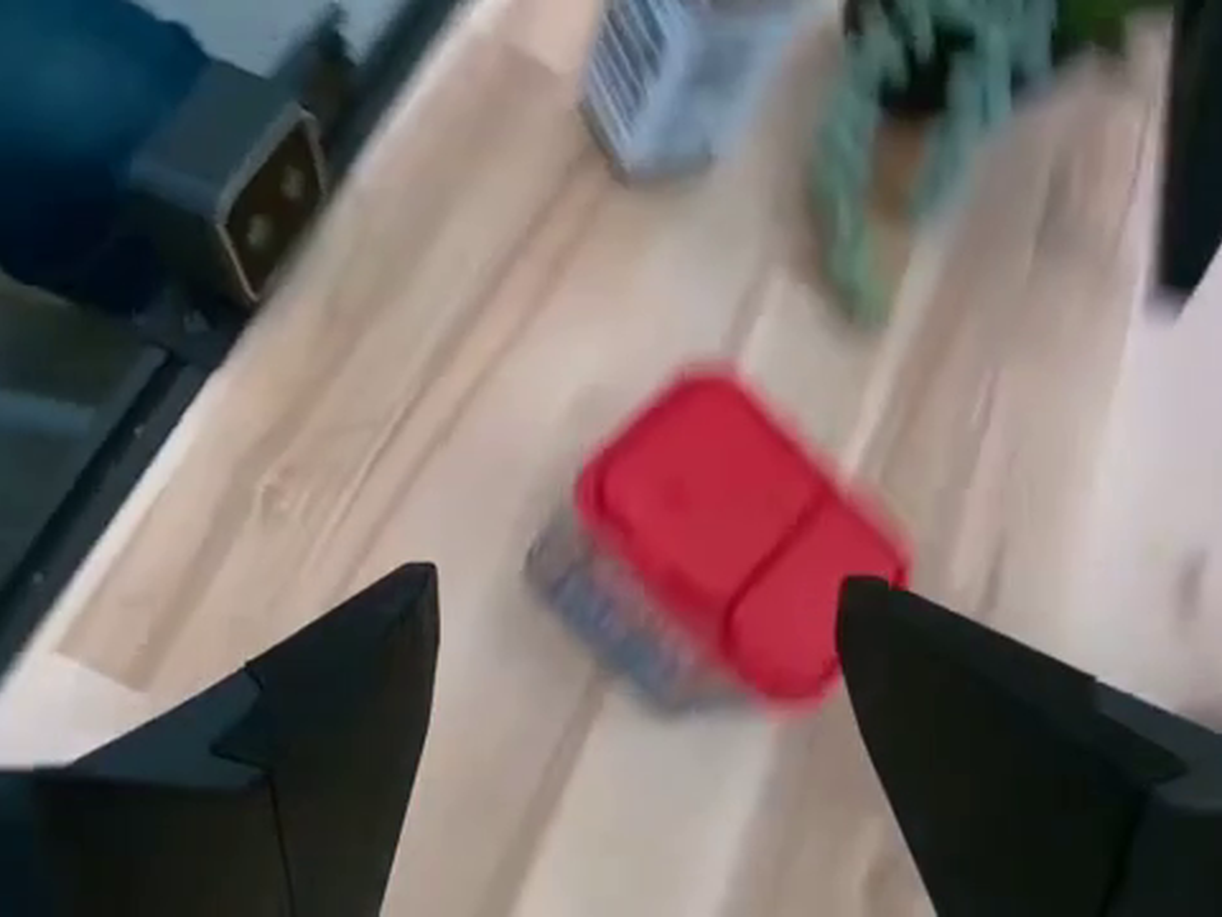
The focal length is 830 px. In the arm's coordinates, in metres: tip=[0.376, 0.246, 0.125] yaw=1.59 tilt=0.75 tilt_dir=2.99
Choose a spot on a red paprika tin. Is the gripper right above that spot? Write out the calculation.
Red paprika tin: at (696, 556)
Where the gripper would land: (532, 703)
Offset right in the image ≈ 0.020 m
Offset up in the image ≈ 0.019 m
Image right, in the arm's axes = (cos(yaw), sin(yaw)) = (cos(1.59), sin(1.59)) = (-0.019, 1.000)
Image up, in the arm's axes = (-sin(yaw), cos(yaw)) = (-1.000, -0.019)
Move = offset right · image right + offset up · image up = 0.020 · (-0.019, 1.000) + 0.019 · (-1.000, -0.019) = (-0.019, 0.020) m
Goal = tip + move = (0.376, 0.246) + (-0.019, 0.020) = (0.357, 0.266) m
Length of the move = √((-0.019)² + 0.020²) = 0.028 m
Lined up (within 0.02 m)? 0.028 ≥ 0.02, so no
